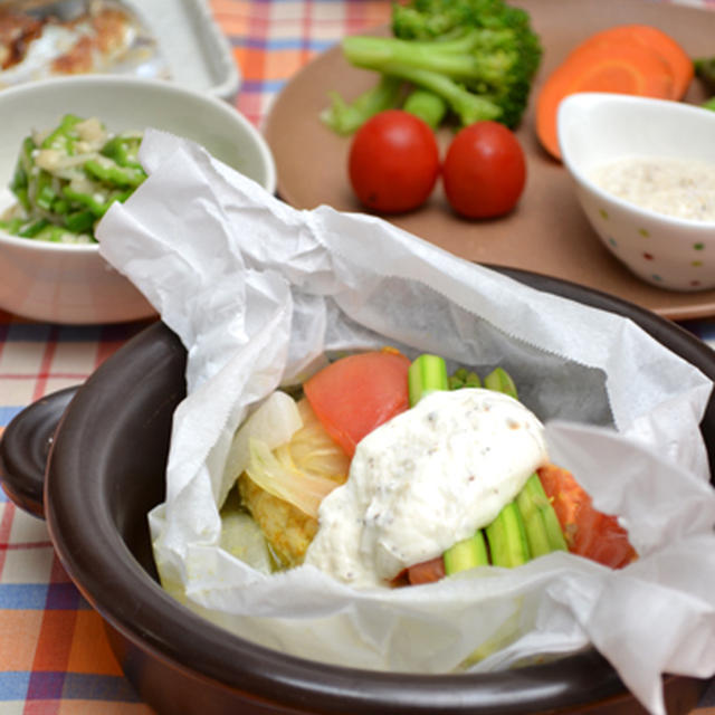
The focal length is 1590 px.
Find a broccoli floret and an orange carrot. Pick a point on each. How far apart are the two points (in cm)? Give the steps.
Broccoli floret: pixel (461, 67), depth ≈ 65.4 cm
Orange carrot: pixel (601, 77), depth ≈ 65.2 cm
Offset in the image plane ≈ 5.7 cm
Depth offset = 65.4 − 65.2 = 0.2 cm
Straight-line distance = √(offset in the image plane² + depth offset²) = √(5.7² + 0.2²) = 5.7 cm
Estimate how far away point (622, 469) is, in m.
0.35
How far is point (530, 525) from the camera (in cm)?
39.2
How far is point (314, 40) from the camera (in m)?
0.76
